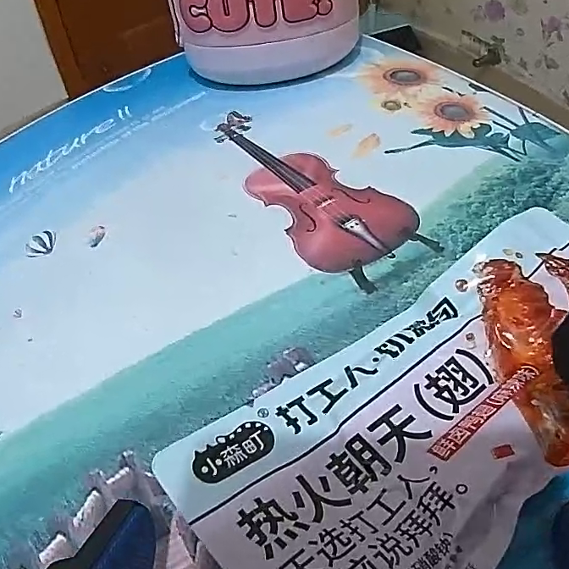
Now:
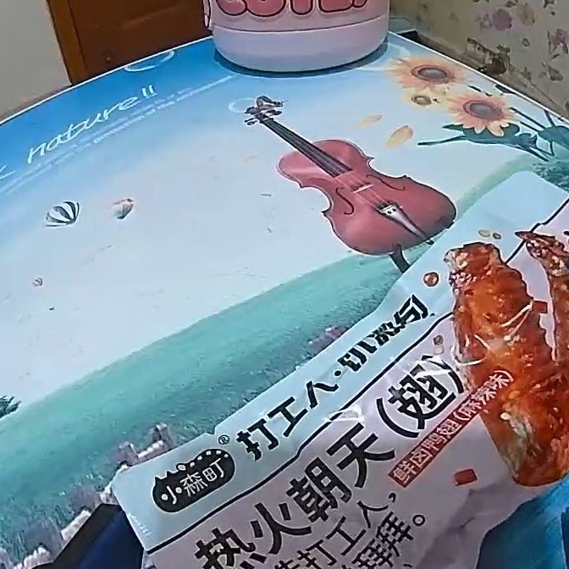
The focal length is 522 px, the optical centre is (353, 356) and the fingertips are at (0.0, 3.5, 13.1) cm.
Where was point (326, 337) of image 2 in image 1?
[284, 359]
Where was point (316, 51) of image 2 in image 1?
[284, 62]
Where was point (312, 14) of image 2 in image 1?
[277, 26]
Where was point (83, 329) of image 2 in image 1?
[62, 358]
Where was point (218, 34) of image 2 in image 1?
[189, 50]
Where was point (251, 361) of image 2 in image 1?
[213, 386]
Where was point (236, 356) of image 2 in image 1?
[200, 380]
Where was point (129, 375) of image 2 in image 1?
[101, 402]
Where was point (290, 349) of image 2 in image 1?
[248, 373]
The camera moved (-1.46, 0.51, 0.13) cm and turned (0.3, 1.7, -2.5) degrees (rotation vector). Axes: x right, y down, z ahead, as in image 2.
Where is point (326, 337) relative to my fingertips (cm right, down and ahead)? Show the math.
Match in image 1: (284, 359)
Lens distortion: small
Corrected for the turn = (284, 359) rotated by (-0.3, -1.7, 2.5) degrees = (268, 358)
Shift in x = 268 − 326 = -58 px
Pixels from centre = 268 − 353 = -85 px
Depth = (focal length × move right − pixels from centre × move ahead) / shift = (522 × (-1.46) − (-85) × 0.13) / (-58) = (-762.12 − (-11.05)) / (-58) = -751.07 / (-58) = 12.9 cm
Right of the camera = (x − centre x) × depth / focal length = (326 − 353) × 12.9 / 522 = -0.7 cm
Down from the camera = (y − centre y) × depth / focal length = (337 − 356) × 12.9 / 522 = -0.5 cm
From the fingertips = (right, down, depth) − fingertips = (-0.7, -0.5, 12.9) − (0.0, 3.5, 13.1) = (-0.7, -4.0, -0.2) cm
Between the fingers? no
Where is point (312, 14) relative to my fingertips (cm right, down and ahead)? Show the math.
Match in image 1: (277, 26)
Lens distortion: large, but it mostly cancels out here
Corrected for the turn = (277, 26) rotated by (-0.3, -1.7, 2.5) degrees = (276, 25)
Shift in x = 276 − 312 = -36 px
Pixels from centre = 276 − 353 = -77 px
Depth = (focal length × move right − pixels from centre × move ahead) / shift = (522 × (-1.46) − (-77) × 0.13) / (-36) = (-762.12 − (-10.01)) / (-36) = -752.11 / (-36) = 20.9 cm
Right of the camera ≈ -2.0 cm
Down from the camera ≈ -16.3 cm
From the fingertips = (right, down, depth) − fingertips = (-2.0, -16.3, 20.9) − (0.0, 3.5, 13.1) = (-2.0, -19.8, 7.8) cm
Between the fingers? no
